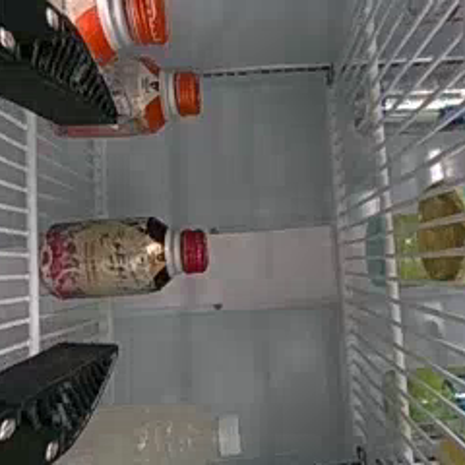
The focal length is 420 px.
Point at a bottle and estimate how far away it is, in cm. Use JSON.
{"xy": [105, 256], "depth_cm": 32.6}
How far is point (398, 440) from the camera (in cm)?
33.7
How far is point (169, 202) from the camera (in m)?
0.513
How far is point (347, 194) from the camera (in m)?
0.483
